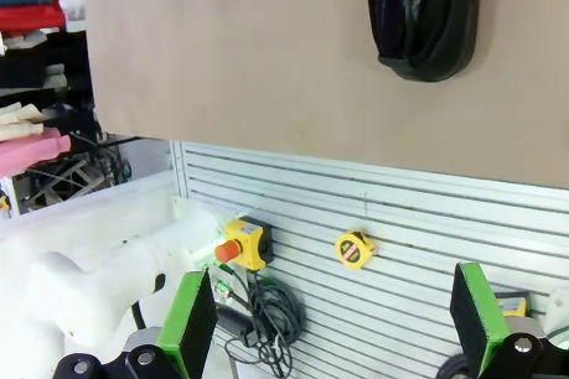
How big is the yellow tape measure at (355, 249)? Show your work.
Real size ≈ 5.5 cm
Edges: (341, 235), (366, 260)
Size in the image = √((366 − 341)² + (260 − 235)²) = 35 px
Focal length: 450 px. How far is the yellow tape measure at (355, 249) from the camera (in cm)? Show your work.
Distance from the camera = focal length × real size / size in the image = 450 × 5.5 / 35 = 70.7 cm
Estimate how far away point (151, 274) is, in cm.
78.9
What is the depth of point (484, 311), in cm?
11.1
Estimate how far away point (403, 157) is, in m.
0.472
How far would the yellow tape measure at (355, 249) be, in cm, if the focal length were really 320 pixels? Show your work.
Distance from the camera = focal length × real size / size in the image = 320 × 5.5 / 35 = 50.3 cm
